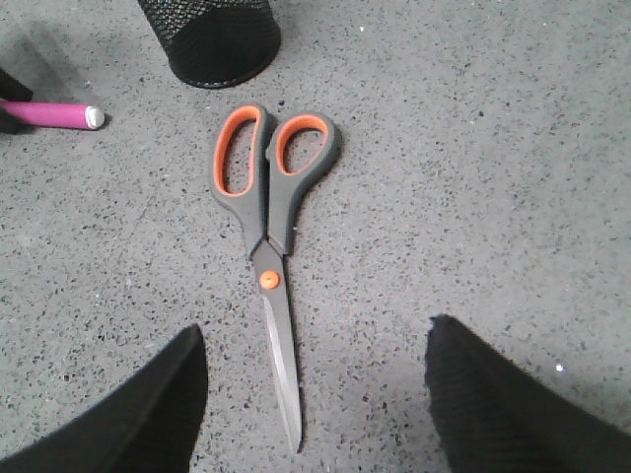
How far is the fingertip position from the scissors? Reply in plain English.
Roughly 163 mm.
